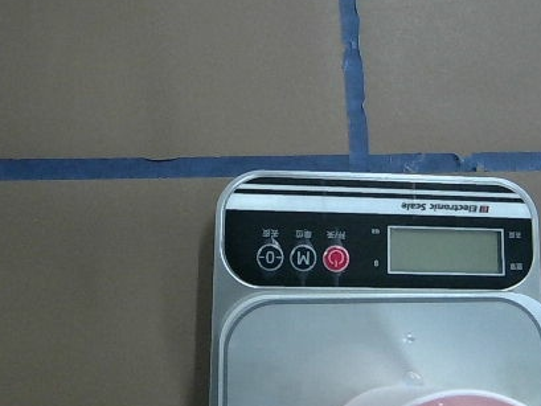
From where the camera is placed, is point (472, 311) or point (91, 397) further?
point (91, 397)

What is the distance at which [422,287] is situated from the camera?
27.1 centimetres

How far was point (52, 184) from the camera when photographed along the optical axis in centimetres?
29.2

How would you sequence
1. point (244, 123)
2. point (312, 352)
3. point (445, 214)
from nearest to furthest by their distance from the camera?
point (312, 352), point (445, 214), point (244, 123)

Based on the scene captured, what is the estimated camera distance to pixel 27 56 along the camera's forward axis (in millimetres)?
299

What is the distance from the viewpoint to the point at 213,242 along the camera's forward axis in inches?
11.50

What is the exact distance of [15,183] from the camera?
29.1 cm

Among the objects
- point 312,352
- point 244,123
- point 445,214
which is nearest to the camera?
point 312,352

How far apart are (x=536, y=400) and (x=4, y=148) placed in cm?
26.3

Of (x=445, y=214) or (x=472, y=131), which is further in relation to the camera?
(x=472, y=131)

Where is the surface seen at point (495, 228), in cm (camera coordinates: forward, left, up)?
(28.0, -10.4, -1.2)

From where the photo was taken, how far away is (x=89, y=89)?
0.981ft

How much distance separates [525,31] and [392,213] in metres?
0.132

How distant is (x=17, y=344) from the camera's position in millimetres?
282

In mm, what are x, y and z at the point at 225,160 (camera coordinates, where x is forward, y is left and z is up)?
(298, 22, 20)

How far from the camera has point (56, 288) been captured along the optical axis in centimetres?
28.6

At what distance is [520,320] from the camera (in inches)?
10.29

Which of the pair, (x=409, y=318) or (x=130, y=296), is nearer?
(x=409, y=318)

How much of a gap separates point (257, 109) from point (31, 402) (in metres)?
0.168

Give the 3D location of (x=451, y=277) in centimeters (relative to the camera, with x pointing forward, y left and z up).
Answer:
(27.4, -8.2, -3.4)

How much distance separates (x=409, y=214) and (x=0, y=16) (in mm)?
215

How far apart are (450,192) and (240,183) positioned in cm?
9.7

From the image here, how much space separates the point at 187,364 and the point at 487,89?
0.664 feet
